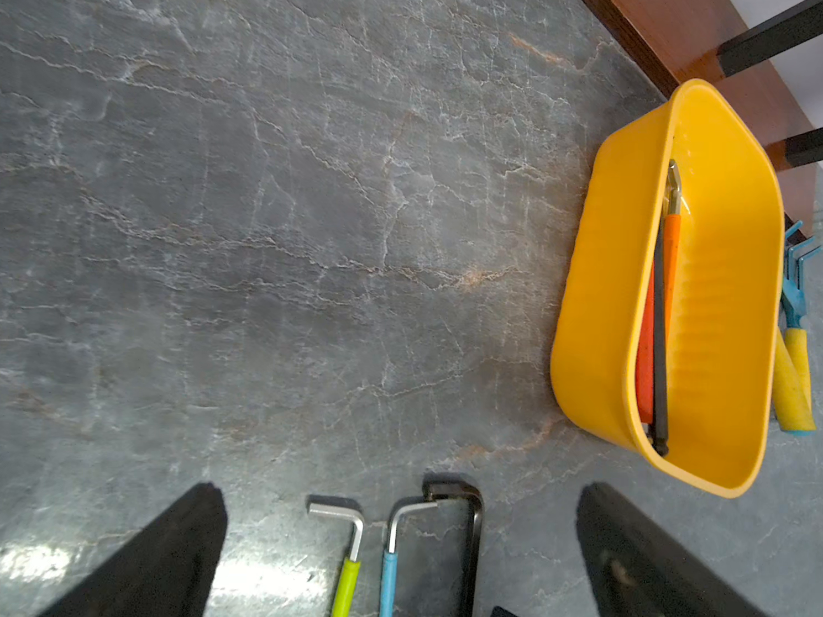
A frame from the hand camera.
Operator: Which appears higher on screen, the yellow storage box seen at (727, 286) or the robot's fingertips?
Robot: the yellow storage box seen at (727, 286)
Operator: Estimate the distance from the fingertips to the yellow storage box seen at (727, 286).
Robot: approx 34.5cm
